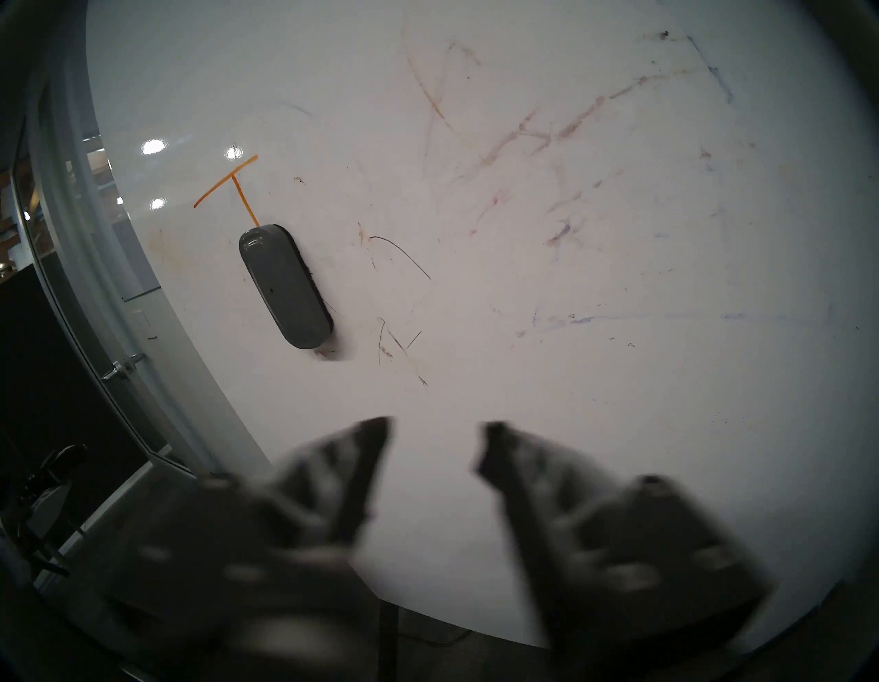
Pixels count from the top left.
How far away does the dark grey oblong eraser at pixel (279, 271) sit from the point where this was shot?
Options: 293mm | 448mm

293mm

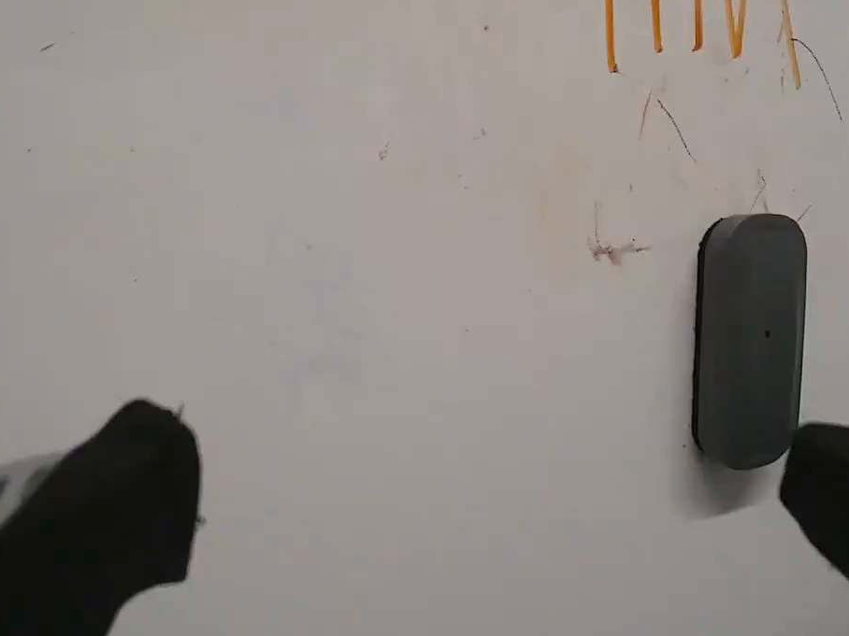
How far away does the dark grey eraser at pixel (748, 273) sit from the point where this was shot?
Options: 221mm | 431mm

431mm

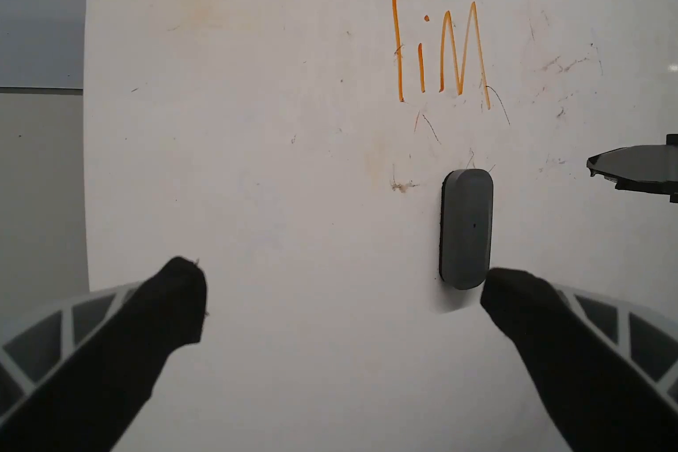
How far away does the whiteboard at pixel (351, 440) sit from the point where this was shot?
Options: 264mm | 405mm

405mm

